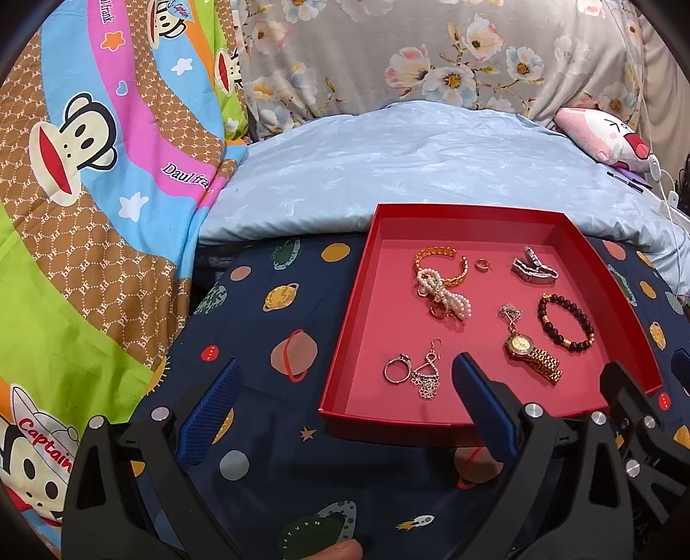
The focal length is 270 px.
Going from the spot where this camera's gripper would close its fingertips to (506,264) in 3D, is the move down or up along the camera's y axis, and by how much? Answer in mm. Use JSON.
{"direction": "up", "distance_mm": 51}

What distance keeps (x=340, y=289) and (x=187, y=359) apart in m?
0.173

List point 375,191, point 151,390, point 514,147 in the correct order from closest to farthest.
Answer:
point 151,390 < point 375,191 < point 514,147

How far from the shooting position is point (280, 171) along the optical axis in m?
0.470

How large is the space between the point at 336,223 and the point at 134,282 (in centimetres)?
28.7

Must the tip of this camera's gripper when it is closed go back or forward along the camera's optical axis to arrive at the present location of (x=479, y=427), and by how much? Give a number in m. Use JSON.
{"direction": "back", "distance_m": 0.055}

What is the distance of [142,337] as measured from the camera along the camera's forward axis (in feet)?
0.852

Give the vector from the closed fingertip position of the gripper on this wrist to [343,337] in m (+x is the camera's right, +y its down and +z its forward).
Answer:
(-0.001, 0.001, 0.031)

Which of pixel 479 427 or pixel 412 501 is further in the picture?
pixel 412 501

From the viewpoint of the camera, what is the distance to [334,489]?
0.125 meters

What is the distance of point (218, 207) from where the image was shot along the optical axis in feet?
1.308

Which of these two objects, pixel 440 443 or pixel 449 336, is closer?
pixel 440 443

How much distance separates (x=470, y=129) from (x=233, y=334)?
2.727ft

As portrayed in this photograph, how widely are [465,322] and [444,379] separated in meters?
0.060

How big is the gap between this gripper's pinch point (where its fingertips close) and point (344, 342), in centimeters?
3.3

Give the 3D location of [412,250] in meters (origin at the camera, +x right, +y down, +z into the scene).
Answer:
(0.077, -0.034, 0.294)

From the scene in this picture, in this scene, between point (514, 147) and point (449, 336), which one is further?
point (514, 147)

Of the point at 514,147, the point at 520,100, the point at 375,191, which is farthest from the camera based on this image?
the point at 520,100

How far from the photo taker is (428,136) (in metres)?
0.600

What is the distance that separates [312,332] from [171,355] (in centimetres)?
15.7

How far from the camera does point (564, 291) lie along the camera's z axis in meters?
0.207

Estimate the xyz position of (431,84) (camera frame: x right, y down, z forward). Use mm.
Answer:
(326, -743, 766)

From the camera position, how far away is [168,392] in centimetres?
19.1

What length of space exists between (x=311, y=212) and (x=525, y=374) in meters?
0.294

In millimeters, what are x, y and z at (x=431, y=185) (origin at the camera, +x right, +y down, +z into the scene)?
(125, -137, 353)

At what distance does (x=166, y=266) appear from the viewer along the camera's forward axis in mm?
294

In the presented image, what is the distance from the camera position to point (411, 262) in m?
0.279
